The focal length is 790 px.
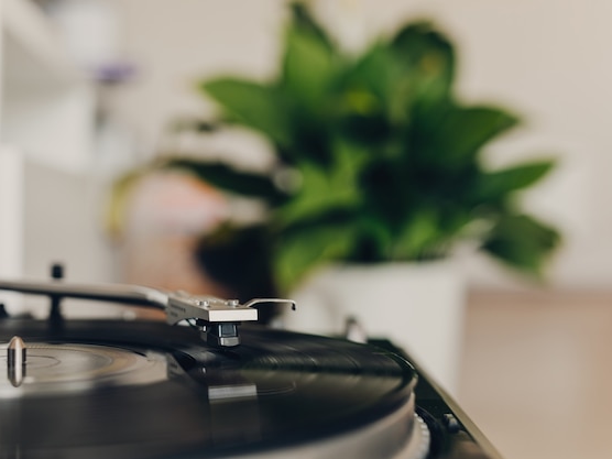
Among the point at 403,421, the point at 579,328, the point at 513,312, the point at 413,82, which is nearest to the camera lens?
the point at 403,421

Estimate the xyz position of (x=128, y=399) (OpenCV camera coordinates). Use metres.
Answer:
(-0.07, 0.07, 0.31)

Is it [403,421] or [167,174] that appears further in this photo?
[167,174]

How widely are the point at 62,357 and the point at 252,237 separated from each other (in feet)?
3.77

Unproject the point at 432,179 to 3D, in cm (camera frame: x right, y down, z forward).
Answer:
(21, -8, 135)

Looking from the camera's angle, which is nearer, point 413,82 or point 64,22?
point 413,82

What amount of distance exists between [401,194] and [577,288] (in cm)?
263

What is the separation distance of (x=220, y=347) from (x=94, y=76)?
5.40 ft

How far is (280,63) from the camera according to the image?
1.44m

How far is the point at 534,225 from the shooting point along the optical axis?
146 centimetres

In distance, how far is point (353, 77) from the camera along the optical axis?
135 cm

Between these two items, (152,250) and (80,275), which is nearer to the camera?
(80,275)

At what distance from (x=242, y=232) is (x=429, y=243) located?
0.38 m

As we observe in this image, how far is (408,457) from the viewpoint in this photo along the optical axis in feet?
1.03

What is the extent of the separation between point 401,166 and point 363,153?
72 mm

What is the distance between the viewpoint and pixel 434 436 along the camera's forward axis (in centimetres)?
35

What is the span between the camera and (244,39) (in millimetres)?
3267

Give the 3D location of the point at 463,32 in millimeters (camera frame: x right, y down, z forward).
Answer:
(729, -910, 3666)

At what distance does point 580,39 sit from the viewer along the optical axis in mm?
3637

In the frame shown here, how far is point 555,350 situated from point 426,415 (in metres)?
1.59

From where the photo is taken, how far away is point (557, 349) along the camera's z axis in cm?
188

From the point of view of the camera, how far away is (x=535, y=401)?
1.29m

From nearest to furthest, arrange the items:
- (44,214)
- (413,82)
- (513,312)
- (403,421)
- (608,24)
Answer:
(403,421)
(44,214)
(413,82)
(513,312)
(608,24)
